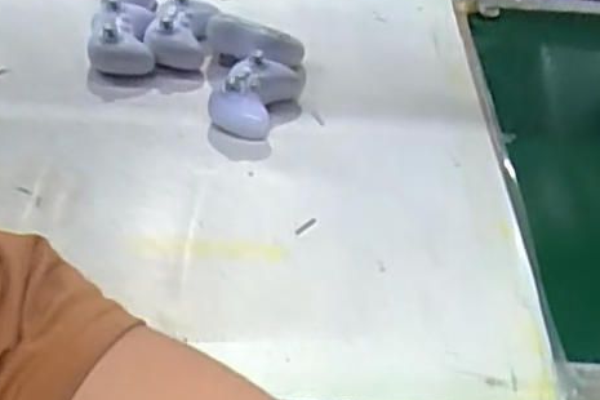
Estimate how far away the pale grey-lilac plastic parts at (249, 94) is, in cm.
82.3
